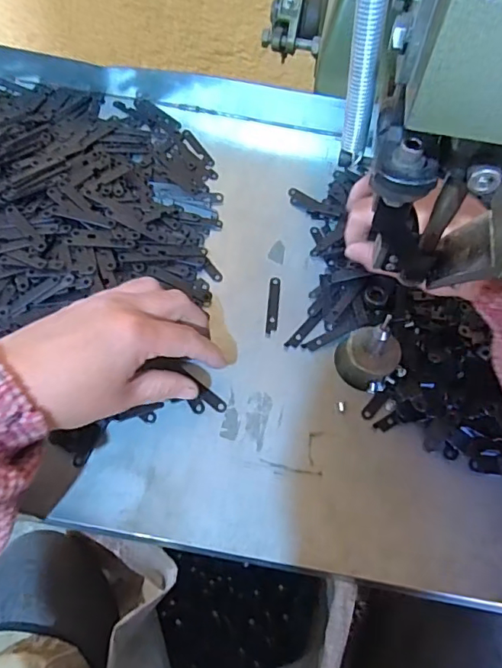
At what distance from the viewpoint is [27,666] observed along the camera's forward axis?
1.527 ft

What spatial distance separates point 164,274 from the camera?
40.8cm

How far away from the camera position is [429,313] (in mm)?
401

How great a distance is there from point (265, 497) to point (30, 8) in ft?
4.545

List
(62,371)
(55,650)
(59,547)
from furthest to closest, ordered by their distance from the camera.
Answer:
(59,547), (55,650), (62,371)

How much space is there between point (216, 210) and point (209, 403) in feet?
0.598

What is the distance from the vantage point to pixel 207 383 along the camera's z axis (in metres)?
0.372

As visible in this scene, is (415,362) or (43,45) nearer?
(415,362)

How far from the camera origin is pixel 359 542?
323 millimetres

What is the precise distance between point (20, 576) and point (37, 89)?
51.1 cm

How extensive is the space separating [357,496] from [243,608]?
430mm

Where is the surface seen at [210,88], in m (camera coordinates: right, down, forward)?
(-0.041, -0.249, 0.519)

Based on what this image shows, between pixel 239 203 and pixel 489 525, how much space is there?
321 mm

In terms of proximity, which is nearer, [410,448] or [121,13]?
[410,448]

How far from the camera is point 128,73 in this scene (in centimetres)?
51.1

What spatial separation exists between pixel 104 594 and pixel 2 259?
17.46 inches

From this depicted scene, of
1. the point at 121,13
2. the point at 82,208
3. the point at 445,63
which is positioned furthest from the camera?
the point at 121,13

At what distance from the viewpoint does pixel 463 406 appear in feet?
1.175

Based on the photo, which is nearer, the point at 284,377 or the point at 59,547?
the point at 284,377

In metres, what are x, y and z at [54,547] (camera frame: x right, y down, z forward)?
(-0.230, 0.251, 0.609)

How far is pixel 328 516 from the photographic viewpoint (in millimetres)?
329

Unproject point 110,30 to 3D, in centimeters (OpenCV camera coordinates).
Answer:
(-34.1, -74.0, 125.5)

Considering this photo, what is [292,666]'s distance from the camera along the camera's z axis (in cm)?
65.4
